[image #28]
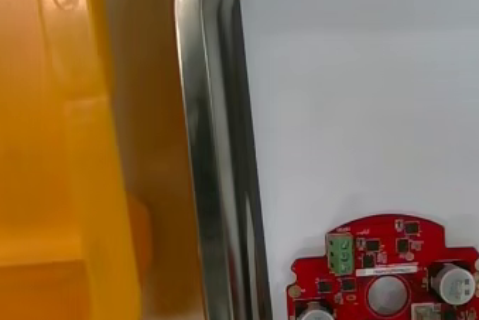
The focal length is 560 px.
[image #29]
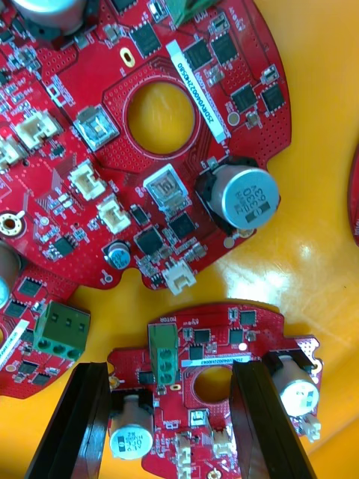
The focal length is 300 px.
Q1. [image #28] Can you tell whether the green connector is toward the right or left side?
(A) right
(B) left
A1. (A)

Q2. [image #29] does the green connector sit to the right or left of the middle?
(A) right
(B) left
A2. (B)

